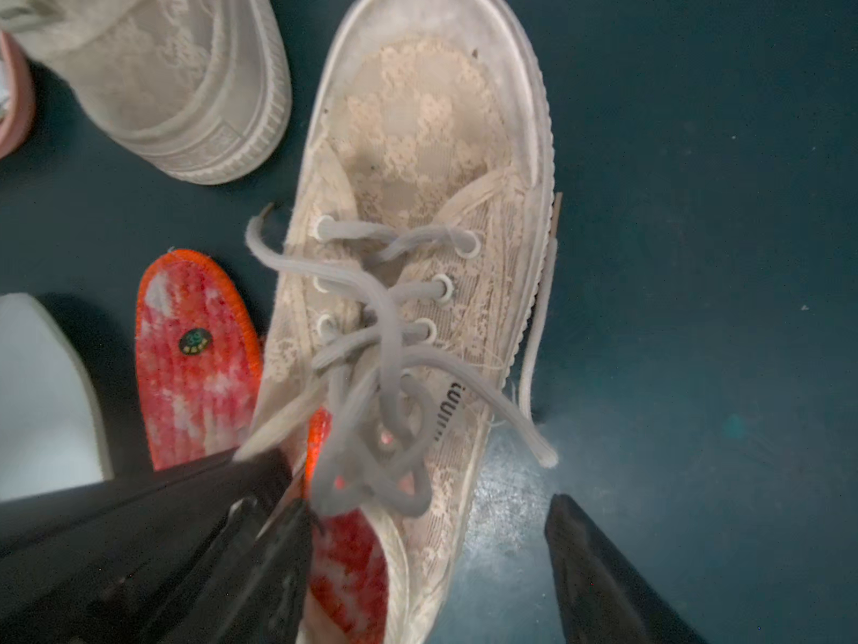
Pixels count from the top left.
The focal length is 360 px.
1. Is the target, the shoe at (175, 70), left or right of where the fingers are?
left
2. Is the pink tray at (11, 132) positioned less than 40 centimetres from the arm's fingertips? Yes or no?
yes
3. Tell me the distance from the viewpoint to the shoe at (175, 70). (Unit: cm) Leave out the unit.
13.1
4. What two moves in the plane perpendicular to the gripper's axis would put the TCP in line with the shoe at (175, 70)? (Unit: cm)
left: 9.0 and up: 10.4
